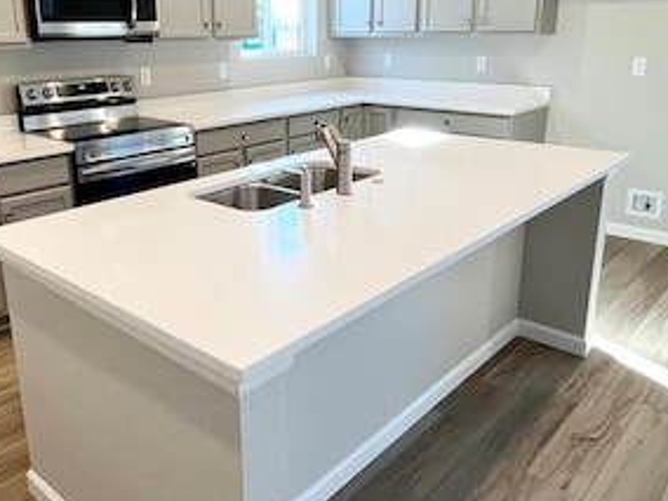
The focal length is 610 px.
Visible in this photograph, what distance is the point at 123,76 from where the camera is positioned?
3.51 metres

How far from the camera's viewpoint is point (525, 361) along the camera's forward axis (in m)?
2.82

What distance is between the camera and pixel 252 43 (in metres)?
4.49

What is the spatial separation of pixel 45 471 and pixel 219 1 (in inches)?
115

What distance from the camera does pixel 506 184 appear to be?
2.14m

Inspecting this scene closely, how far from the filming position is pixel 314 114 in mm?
4191

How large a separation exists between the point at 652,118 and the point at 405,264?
3.39 meters

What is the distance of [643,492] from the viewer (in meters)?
2.10

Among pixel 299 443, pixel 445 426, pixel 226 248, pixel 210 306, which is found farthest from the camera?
pixel 445 426

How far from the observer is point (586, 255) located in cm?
274

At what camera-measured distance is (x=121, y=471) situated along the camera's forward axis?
60.6 inches

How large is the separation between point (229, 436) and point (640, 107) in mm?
3897

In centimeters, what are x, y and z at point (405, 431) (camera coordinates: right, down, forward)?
(24, 64, 230)

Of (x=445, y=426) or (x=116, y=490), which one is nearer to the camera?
(x=116, y=490)

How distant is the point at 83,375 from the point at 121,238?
14.3 inches

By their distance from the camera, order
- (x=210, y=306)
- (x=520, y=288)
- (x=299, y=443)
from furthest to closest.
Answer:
(x=520, y=288), (x=299, y=443), (x=210, y=306)

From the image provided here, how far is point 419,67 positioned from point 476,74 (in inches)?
19.1

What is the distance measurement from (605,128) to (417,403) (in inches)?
112

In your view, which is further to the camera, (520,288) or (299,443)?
(520,288)

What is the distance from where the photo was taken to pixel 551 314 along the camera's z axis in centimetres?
291

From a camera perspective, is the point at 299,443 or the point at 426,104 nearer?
the point at 299,443

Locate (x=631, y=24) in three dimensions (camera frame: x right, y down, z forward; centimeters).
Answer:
(188, -147, 400)

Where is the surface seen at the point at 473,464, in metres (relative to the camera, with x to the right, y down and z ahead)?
(0.45, 0.71, 2.17)
